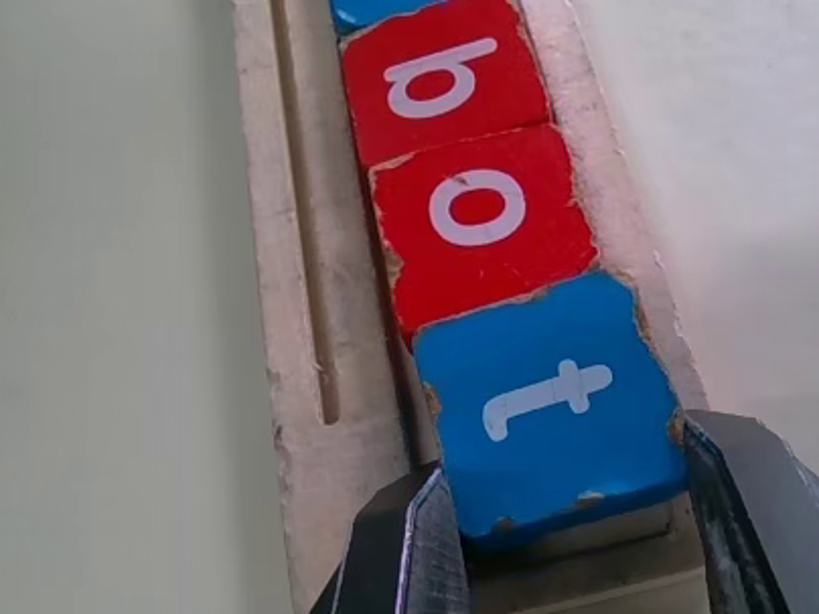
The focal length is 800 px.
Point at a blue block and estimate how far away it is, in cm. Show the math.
Pixel: (554, 404)
Edges: (520, 299), (585, 521)
Apparent size = √((585 - 520)² + (521 - 299)²) = 231 px
Real size ≈ 2.9 cm
Distance from the camera = focal length · real size / apparent size = 800 · 2.9 / 231 = 10.0 cm
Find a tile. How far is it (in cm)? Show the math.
Pixel: (447, 71)
Edges: (350, 98), (532, 50)
Apparent size = √((532 - 350)² + (98 - 50)²) = 188 px
Real size ≈ 2.9 cm
Distance from the camera = focal length · real size / apparent size = 800 · 2.9 / 188 = 12.3 cm
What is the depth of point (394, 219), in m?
0.115
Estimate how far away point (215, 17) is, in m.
0.155
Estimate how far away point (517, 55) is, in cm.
12.3
